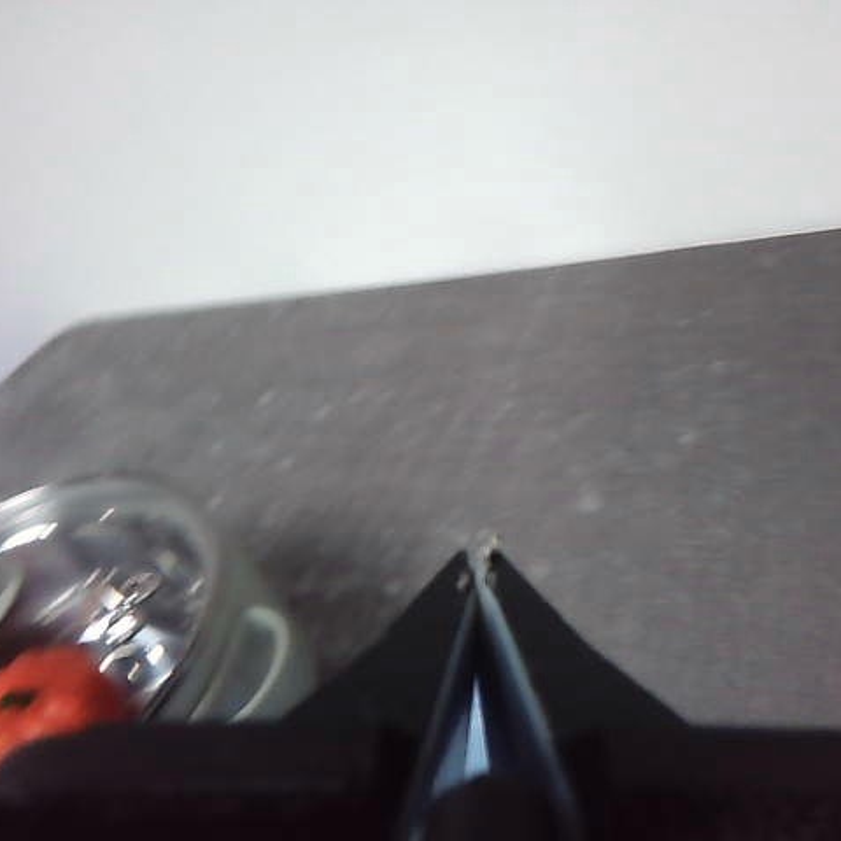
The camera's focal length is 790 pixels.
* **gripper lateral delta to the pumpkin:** 21.4 cm left.
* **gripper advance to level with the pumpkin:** 19.2 cm.
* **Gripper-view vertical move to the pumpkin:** Down.
